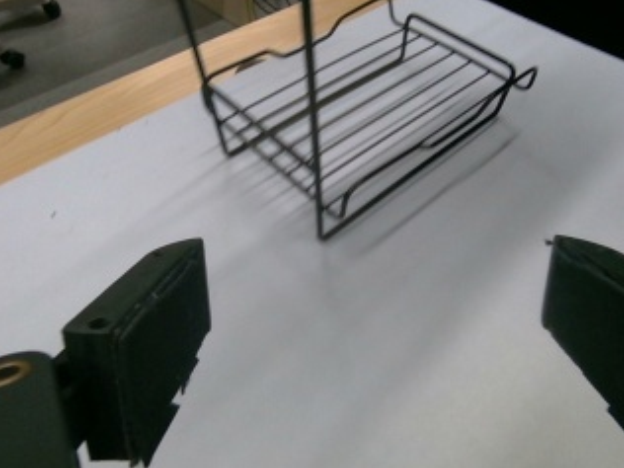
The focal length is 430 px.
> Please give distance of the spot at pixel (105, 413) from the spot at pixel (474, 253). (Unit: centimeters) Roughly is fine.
24 centimeters
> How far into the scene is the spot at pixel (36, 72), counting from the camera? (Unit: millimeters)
1479 millimeters
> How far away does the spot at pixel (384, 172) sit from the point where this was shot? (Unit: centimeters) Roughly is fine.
31 centimeters
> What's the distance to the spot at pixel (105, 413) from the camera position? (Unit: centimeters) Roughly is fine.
7 centimeters
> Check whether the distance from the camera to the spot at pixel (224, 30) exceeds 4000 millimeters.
No
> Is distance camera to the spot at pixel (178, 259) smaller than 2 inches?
No
